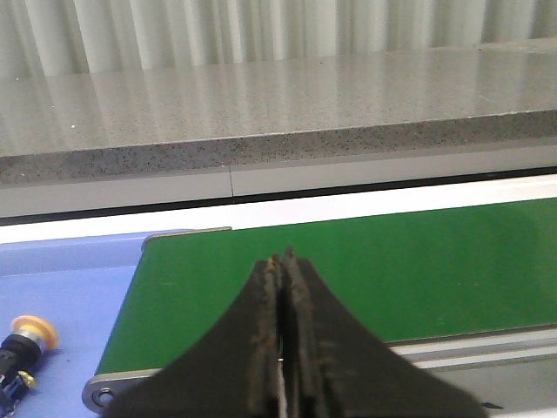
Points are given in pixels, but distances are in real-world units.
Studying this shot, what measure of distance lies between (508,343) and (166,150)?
41.8 cm

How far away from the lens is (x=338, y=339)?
0.08m

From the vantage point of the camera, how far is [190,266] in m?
0.33

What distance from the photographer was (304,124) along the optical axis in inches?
22.07

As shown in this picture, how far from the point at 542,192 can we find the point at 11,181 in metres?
0.66

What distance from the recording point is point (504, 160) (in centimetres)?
58.5

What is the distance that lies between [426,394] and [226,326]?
0.123 feet

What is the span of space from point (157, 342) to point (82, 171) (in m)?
0.34

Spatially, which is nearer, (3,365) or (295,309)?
(295,309)

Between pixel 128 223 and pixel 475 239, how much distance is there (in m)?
0.40

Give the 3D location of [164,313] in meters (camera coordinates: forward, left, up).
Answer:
(0.288, 0.077, -0.083)

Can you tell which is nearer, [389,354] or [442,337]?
[389,354]

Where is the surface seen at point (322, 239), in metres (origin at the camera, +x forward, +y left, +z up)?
(0.356, -0.036, -0.041)

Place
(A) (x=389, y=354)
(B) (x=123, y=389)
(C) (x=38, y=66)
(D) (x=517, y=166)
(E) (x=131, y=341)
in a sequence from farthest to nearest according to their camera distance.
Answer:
(C) (x=38, y=66), (D) (x=517, y=166), (E) (x=131, y=341), (B) (x=123, y=389), (A) (x=389, y=354)

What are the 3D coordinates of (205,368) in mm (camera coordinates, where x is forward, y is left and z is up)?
(66, 11, -28)

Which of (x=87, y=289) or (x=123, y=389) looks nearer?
(x=123, y=389)

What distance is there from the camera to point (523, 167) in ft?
1.94

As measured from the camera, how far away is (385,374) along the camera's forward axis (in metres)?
0.07

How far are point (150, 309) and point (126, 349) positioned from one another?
0.117 ft

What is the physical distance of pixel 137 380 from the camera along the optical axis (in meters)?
0.24

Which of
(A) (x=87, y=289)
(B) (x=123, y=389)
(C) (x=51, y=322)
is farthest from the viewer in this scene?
(A) (x=87, y=289)

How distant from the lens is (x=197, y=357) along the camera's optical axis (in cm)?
7.0

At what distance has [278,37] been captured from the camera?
0.99m
